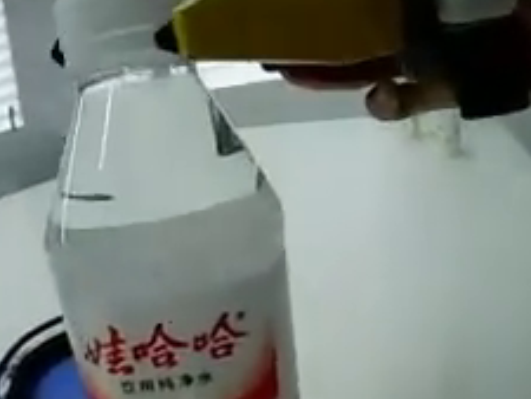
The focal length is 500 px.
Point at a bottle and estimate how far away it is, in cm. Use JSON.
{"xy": [166, 223], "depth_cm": 9.6}
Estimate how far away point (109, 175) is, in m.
0.098
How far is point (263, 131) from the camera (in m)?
1.488
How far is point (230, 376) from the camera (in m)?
0.103
